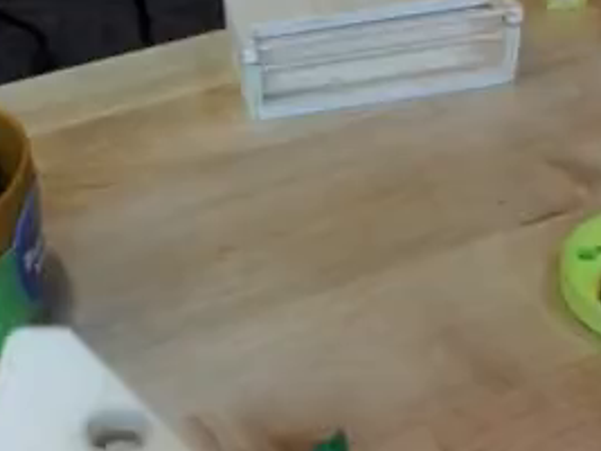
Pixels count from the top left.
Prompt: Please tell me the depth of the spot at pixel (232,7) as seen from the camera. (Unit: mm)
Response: ~579 mm

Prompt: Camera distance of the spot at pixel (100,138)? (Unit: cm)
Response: ~55.1 cm

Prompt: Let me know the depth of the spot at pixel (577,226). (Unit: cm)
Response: ~45.9 cm

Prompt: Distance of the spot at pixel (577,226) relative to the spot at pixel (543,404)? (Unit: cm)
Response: ~12.8 cm

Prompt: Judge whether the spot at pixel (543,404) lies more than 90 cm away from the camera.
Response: No

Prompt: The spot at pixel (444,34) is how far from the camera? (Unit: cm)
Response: ~57.0 cm

